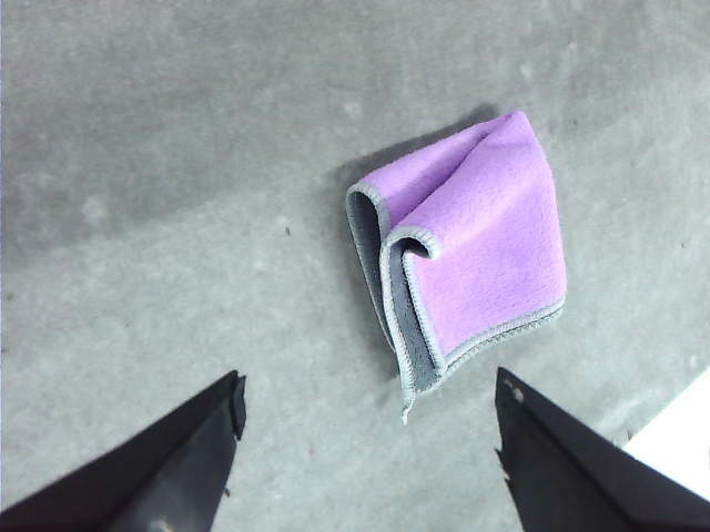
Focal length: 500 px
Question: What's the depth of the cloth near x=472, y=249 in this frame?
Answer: 286 mm or so.

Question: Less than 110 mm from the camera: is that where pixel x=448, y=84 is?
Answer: No.

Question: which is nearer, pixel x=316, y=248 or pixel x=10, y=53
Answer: Pixel x=10, y=53 is closer.

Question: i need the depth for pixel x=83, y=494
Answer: The depth is 74 mm.

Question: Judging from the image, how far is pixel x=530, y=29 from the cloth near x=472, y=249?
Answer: It's about 147 mm.

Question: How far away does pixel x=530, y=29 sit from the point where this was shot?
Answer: Close to 315 mm.

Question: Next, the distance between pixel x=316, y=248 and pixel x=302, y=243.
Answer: Estimated: 8 mm.

